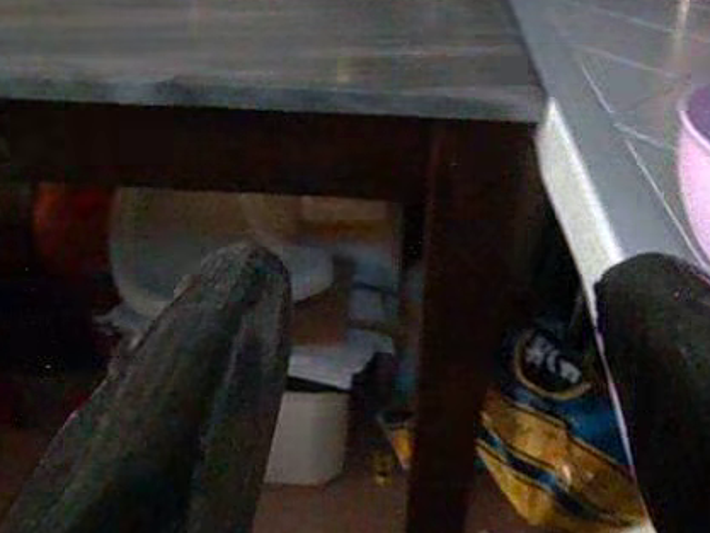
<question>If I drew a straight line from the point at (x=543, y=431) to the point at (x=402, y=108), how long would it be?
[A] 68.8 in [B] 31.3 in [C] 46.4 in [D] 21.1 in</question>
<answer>[D] 21.1 in</answer>
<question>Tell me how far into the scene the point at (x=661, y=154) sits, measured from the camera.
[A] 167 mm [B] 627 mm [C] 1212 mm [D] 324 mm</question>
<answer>[D] 324 mm</answer>
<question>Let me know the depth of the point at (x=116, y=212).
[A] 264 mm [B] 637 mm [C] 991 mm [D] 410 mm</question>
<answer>[C] 991 mm</answer>
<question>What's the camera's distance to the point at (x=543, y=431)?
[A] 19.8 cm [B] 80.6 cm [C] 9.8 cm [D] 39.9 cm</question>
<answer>[B] 80.6 cm</answer>
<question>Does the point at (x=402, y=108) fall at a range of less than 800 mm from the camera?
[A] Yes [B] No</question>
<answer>[A] Yes</answer>
